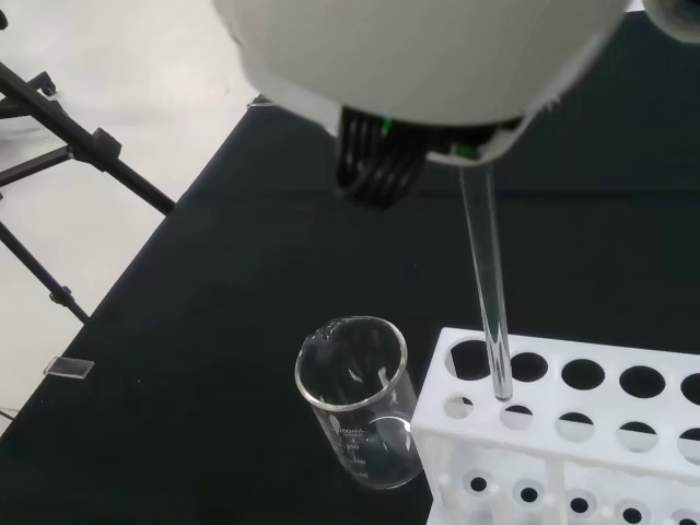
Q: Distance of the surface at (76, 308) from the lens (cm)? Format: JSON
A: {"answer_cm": 126.3}
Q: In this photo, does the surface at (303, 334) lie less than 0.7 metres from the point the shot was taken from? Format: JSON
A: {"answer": true}
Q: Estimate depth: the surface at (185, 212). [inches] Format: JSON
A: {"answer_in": 28.6}
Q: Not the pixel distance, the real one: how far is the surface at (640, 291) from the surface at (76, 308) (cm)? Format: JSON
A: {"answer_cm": 106.1}
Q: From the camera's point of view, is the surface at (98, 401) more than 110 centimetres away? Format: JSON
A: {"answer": false}
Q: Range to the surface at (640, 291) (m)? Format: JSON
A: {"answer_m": 0.497}
